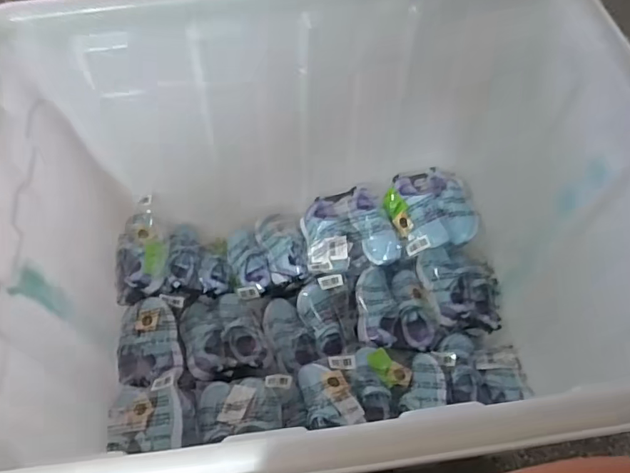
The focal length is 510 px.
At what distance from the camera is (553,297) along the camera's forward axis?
0.876 m

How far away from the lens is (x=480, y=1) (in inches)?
34.84

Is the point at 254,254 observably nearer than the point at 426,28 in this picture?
No

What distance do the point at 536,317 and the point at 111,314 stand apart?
32.93 inches

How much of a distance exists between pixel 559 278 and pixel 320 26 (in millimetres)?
567

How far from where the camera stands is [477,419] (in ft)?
1.523

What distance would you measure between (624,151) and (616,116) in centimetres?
5.0

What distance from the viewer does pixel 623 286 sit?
2.342ft

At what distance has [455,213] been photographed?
3.653 feet

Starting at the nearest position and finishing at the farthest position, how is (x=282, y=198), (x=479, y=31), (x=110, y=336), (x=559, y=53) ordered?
(x=559, y=53), (x=479, y=31), (x=110, y=336), (x=282, y=198)

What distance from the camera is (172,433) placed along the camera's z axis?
848 mm

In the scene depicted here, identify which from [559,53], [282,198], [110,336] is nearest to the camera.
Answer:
[559,53]

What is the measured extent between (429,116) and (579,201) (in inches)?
13.98

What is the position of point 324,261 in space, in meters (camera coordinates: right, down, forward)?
(0.019, 0.055, 1.061)

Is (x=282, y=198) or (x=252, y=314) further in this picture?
(x=282, y=198)

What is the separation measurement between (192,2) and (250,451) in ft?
2.224

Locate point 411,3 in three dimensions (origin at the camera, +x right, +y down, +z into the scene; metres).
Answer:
(0.152, -0.365, 0.879)

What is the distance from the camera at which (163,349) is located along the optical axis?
97.1 cm

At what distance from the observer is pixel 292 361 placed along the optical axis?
3.230 feet

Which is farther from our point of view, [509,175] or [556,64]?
[509,175]

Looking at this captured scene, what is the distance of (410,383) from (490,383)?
15.1 cm

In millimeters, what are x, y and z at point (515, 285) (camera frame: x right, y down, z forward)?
(377, 97, 974)

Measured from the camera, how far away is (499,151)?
0.980 metres
